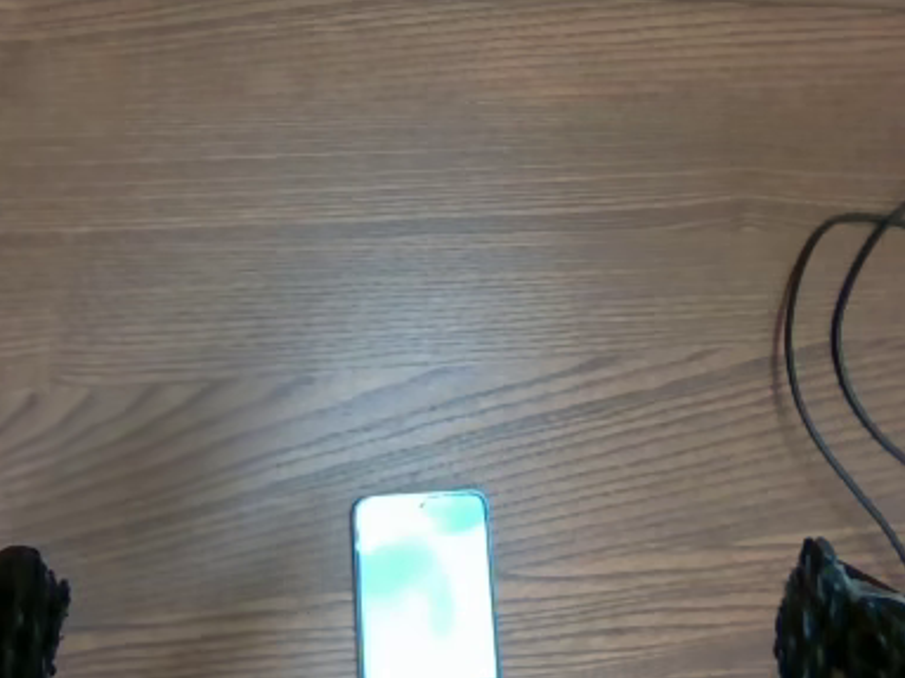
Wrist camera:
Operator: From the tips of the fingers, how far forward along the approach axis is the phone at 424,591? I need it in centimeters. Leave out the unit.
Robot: 24.3
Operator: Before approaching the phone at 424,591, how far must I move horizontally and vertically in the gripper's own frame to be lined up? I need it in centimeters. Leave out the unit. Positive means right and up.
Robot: (-0.3, -24.8)
